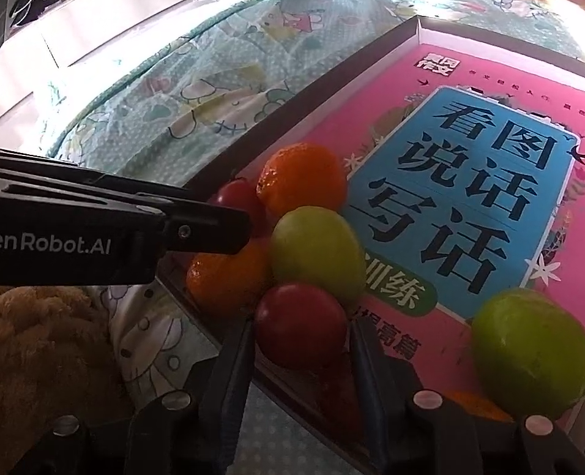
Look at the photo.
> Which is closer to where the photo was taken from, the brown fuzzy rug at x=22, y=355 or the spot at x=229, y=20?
The brown fuzzy rug at x=22, y=355
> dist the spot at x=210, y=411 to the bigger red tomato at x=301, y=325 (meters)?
0.044 meters
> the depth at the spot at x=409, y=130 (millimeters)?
228 millimeters
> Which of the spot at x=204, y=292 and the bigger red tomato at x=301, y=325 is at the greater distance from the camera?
The spot at x=204, y=292
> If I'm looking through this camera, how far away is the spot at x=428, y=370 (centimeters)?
13.9 centimeters
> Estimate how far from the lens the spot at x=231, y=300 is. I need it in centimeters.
15.4 centimeters
